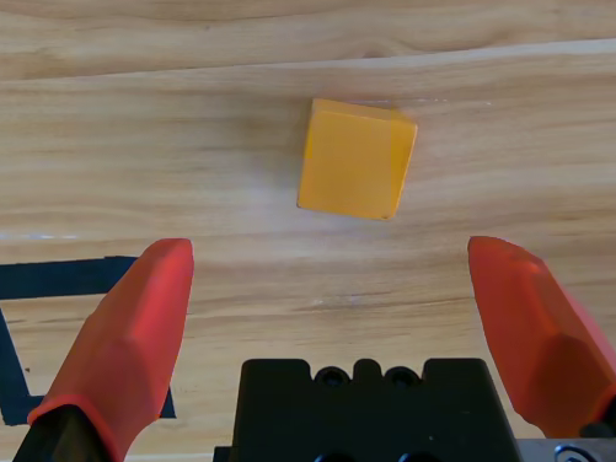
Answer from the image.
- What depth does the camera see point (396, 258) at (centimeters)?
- Point (396, 258) has a depth from the camera of 23.9 centimeters.
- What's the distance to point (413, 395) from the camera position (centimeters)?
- From the viewpoint of this photo, point (413, 395) is 7.6 centimeters away.
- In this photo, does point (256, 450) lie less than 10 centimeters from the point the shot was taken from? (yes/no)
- Yes
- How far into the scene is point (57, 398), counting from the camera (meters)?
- Point (57, 398) lies at roughly 0.084 meters from the camera.
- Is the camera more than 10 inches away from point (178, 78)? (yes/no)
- No
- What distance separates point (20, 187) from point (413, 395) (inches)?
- Measured in 3D, the distance from point (20, 187) to point (413, 395) is 8.8 inches.
